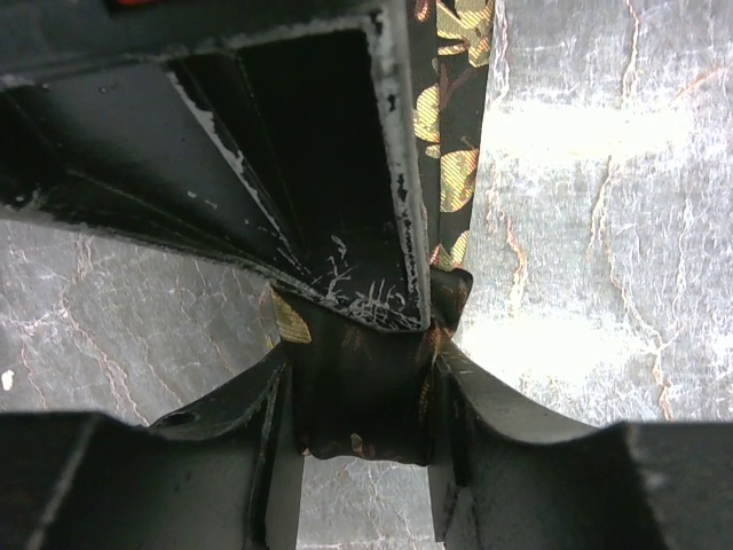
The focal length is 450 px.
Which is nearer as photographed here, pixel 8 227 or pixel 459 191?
pixel 459 191

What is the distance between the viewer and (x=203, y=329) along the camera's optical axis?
0.16 metres

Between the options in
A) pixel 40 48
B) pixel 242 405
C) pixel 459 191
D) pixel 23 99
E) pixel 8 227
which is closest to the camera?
pixel 40 48

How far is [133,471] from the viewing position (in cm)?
4.1

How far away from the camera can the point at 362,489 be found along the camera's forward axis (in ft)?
0.55

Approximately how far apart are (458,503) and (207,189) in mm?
69

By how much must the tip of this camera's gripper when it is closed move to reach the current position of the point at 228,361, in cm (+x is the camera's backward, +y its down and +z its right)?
(-1.3, 1.2, -5.1)

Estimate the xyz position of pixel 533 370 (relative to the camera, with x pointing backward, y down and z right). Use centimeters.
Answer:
(-15.7, 3.3, 5.6)

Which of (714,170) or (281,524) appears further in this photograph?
(714,170)

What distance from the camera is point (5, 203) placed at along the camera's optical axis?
0.07 meters

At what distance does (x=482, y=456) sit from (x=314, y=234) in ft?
0.15

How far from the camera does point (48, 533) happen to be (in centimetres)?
3.1

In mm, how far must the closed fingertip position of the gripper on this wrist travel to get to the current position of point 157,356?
79

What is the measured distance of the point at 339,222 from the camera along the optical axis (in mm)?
81

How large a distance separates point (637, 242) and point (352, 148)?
4.79 inches

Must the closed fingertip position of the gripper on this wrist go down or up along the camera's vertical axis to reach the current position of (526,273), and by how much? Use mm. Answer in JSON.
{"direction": "up", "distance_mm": 20}

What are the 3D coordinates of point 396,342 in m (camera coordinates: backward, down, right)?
(-0.114, 0.017, 0.006)

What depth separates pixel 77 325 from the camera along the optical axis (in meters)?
0.16

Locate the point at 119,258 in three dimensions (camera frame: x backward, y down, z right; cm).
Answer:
(-15.8, -0.6, -8.9)

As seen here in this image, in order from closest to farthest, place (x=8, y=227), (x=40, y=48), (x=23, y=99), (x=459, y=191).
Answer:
(x=40, y=48) → (x=23, y=99) → (x=459, y=191) → (x=8, y=227)

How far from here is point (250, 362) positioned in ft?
0.53

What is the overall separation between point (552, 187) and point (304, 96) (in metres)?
0.11

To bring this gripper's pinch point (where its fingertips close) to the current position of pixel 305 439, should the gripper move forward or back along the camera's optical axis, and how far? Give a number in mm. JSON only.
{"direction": "back", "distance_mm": 33}

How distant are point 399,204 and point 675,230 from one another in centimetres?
12.3

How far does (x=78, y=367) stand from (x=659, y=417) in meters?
0.21

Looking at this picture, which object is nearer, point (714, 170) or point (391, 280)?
point (391, 280)

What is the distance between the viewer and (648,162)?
5.65 inches
